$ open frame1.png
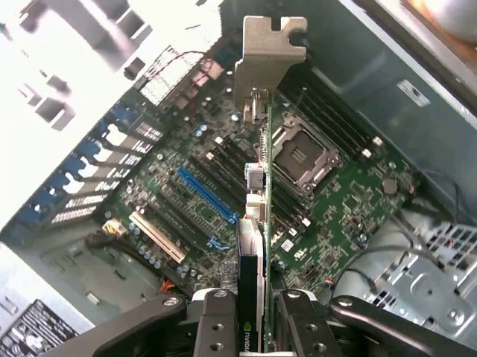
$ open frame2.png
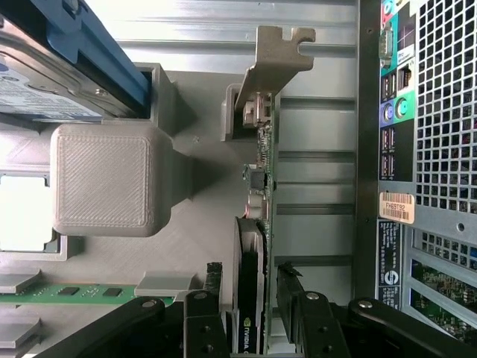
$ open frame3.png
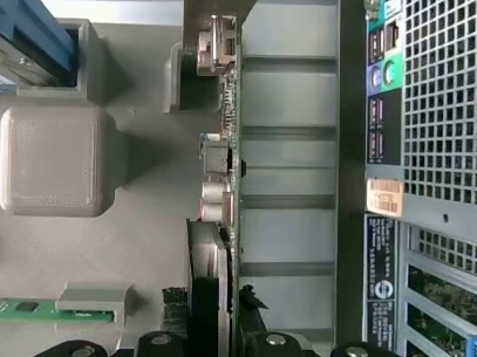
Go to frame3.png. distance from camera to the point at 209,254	14.0 centimeters
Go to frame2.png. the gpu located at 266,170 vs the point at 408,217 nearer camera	the gpu located at 266,170
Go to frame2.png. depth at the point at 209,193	21.5 centimeters
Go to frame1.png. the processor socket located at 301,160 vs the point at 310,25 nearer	the point at 310,25
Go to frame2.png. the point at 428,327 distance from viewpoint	8.5 centimeters
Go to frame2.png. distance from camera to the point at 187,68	21.7 centimeters
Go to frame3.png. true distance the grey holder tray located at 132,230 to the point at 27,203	14.5 centimeters
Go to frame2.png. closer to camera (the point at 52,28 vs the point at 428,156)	the point at 52,28
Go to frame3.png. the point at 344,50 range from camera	25.7 centimeters
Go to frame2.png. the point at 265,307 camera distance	14.1 centimeters
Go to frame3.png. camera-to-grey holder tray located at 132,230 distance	25.8 centimeters
